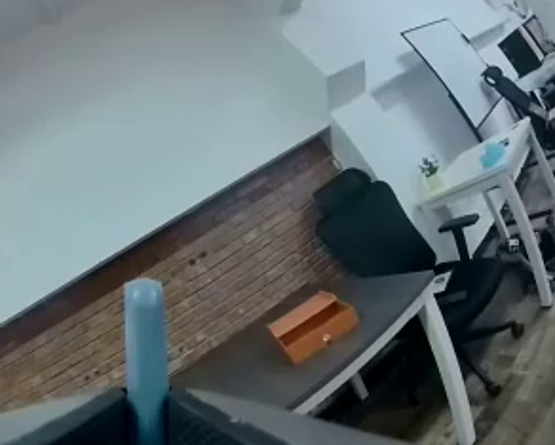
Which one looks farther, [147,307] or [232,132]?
[232,132]

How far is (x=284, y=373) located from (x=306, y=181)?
1.177m

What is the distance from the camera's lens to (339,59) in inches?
66.03

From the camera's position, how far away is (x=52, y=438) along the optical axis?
4.6 cm

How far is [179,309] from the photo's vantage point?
131.6 centimetres

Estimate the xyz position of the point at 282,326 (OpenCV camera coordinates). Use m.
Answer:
(0.031, 0.356, 1.003)

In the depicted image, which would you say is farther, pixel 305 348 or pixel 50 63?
pixel 50 63

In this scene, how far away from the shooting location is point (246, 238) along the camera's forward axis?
1.541 metres

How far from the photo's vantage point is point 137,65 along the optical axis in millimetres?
1428

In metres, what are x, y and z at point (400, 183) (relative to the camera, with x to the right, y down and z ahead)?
(0.716, -0.225, 1.780)

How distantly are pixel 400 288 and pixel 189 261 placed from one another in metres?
0.933

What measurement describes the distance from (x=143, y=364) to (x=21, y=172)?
152.5 centimetres

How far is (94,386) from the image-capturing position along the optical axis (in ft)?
3.432

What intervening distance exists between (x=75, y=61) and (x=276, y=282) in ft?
5.620

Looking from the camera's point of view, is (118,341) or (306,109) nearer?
(118,341)

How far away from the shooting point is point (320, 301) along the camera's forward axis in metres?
1.032

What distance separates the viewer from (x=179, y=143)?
139.0 centimetres
